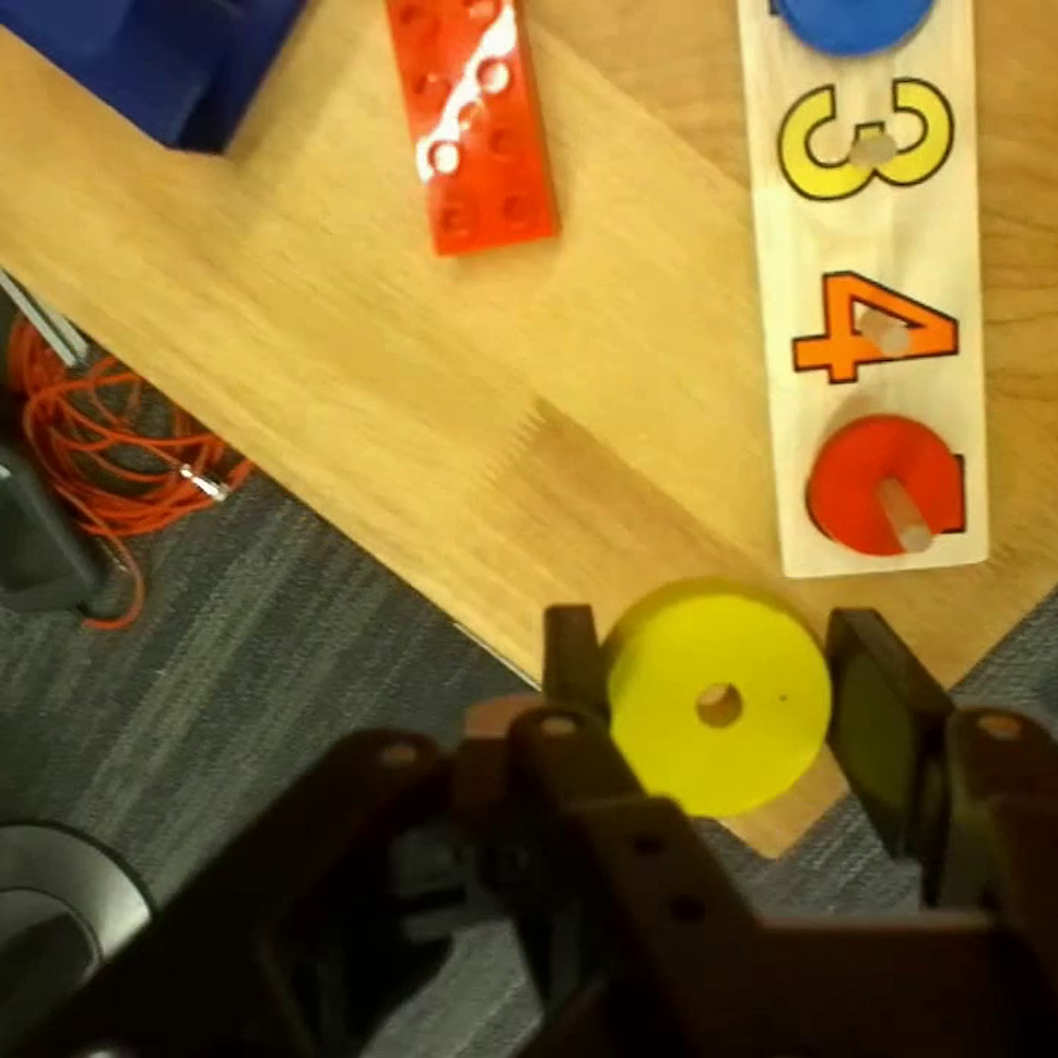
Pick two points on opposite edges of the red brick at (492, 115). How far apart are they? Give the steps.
True span ≈ 3.3 cm
Opposite edges: (408, 131), (538, 107)
Apparent span = √((538 - 408)² + (131 - 107)²) = 132 px
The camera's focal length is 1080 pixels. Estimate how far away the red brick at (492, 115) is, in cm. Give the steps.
Depth = focal length · true span / apparent span = 1080 · 3.3 / 132 = 27.0 cm
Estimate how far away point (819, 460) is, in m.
0.281
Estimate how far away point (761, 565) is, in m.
0.309
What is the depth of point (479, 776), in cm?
12.5
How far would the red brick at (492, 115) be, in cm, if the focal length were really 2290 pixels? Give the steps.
Depth = focal length · true span / apparent span = 2290 · 3.3 / 132 = 57.2 cm
